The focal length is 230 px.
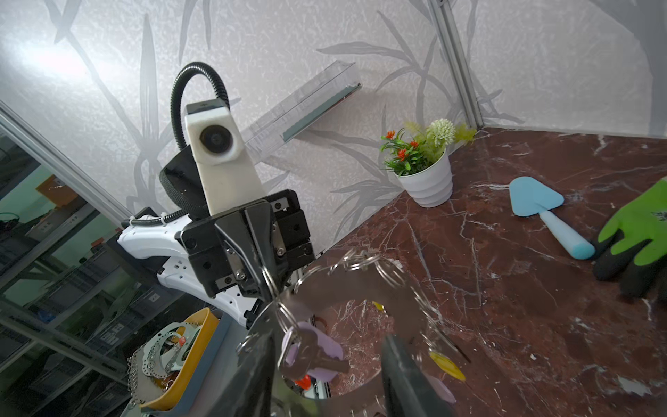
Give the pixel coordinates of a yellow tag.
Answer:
[447,364]

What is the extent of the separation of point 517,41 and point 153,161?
950mm

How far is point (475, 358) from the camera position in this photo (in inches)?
13.20

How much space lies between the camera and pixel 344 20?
0.62 m

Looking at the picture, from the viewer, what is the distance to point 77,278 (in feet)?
6.14

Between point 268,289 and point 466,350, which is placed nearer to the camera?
point 268,289

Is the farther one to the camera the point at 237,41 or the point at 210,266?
the point at 237,41

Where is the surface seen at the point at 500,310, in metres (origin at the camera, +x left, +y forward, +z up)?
(-0.270, 0.359, -0.143)

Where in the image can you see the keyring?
(346, 285)

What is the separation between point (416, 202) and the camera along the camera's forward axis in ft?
2.04

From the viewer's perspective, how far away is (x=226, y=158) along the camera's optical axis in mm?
181

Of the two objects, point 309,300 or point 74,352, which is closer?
point 309,300

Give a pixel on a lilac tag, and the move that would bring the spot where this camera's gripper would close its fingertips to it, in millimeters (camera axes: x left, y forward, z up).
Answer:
(327, 346), offset (-3, 40, -22)

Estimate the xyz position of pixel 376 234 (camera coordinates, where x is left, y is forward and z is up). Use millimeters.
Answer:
(-146, 661, -63)

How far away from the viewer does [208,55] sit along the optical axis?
0.59 metres

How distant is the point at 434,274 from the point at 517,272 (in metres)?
0.13

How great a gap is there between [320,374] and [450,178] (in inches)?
22.05

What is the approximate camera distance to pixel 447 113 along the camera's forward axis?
0.77 meters

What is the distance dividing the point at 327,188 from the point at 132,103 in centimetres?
55.8

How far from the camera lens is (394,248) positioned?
580mm
